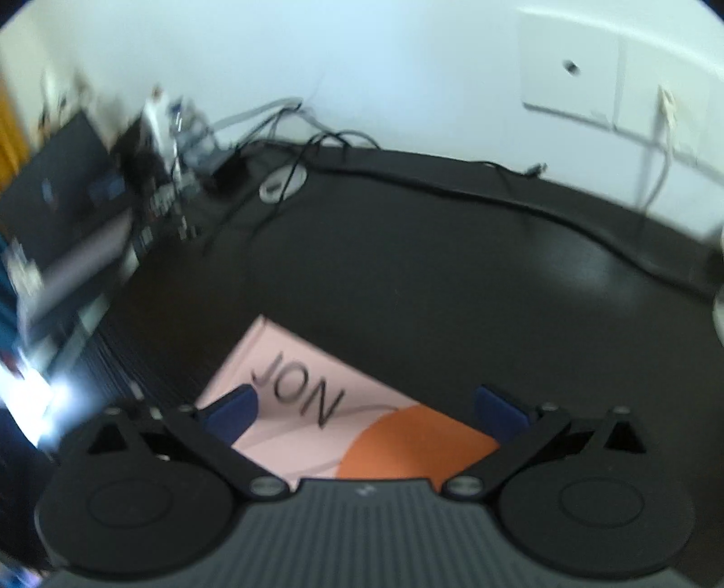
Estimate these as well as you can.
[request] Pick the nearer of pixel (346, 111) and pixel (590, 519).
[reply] Pixel (590, 519)
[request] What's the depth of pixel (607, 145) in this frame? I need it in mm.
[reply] 215mm
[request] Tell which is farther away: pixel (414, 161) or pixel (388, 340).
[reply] Pixel (414, 161)
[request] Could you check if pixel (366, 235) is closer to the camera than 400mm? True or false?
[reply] True
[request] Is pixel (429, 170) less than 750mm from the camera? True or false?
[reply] True
